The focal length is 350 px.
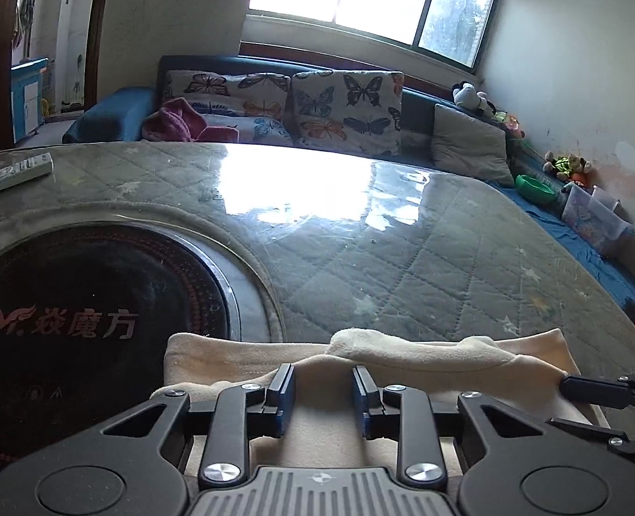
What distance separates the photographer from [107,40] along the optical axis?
1.29m

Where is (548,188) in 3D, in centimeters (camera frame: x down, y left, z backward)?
(-45.6, -140.1, -175.6)

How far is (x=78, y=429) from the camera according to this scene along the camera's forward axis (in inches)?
4.78

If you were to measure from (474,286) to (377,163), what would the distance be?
28.3 cm

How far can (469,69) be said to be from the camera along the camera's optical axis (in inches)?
99.70

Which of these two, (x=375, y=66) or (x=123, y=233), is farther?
(x=375, y=66)

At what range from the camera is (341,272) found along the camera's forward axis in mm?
262

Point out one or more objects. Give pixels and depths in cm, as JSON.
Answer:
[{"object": "round black cooktop", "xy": [65, 325], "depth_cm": 16.8}, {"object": "blue sofa", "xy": [419, 105], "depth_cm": 183.4}]

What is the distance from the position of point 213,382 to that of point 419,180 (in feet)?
1.40

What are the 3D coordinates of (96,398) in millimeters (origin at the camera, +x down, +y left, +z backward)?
(68, 112, -139)

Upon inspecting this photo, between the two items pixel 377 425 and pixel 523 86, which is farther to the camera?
pixel 523 86

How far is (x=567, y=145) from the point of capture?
1.81 meters

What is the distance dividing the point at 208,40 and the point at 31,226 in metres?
1.69

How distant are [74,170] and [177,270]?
0.24 m

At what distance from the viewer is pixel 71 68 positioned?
8.750 ft

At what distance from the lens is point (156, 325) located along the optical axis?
7.36 inches

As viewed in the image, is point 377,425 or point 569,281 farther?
point 569,281

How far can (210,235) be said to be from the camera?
0.27m
